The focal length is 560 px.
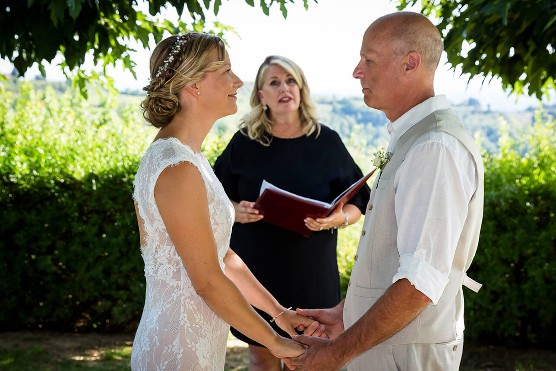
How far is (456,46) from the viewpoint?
427 cm

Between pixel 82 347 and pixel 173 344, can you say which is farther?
pixel 82 347

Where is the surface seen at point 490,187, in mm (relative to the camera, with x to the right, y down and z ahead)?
(2310, 23, 6032)

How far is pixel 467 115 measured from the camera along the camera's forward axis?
2761 cm

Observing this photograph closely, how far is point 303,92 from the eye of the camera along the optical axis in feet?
14.0

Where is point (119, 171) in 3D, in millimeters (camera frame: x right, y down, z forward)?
(-1770, -155, 6268)

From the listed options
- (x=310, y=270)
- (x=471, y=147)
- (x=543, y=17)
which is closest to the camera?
(x=471, y=147)

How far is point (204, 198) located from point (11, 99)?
959 cm

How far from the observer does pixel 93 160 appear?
20.8 feet

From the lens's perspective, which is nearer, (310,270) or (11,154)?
(310,270)

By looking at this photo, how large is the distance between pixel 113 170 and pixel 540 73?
14.5ft

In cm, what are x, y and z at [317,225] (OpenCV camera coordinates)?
(26, 27, 372)

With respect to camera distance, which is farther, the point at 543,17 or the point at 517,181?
the point at 517,181

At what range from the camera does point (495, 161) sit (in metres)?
6.40

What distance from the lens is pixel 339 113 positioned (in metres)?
27.5

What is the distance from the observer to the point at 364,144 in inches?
546

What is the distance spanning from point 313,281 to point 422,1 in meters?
2.99

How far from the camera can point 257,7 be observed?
435 cm

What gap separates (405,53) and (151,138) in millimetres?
6080

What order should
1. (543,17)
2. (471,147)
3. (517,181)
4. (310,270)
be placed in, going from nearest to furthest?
(471,147) < (543,17) < (310,270) < (517,181)

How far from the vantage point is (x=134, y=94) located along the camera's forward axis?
66.9 feet

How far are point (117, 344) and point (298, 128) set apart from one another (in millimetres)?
3604

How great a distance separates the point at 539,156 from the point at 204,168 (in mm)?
5086
